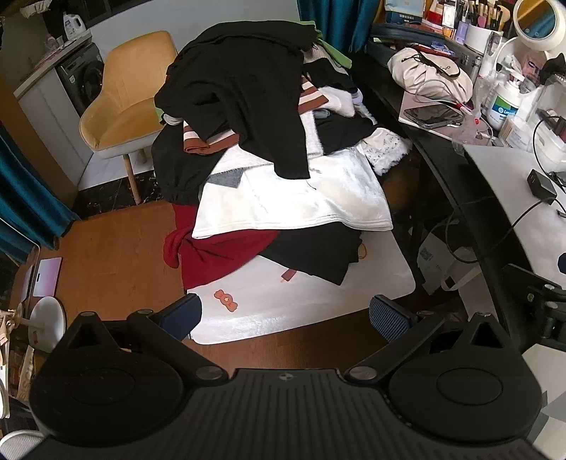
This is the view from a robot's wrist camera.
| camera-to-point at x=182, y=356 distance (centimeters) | 6.6 |
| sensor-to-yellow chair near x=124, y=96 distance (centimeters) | 117.6 |
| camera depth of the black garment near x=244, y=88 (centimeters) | 46.5 |
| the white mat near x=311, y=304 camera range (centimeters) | 55.1 |
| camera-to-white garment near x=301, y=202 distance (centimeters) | 53.0 |
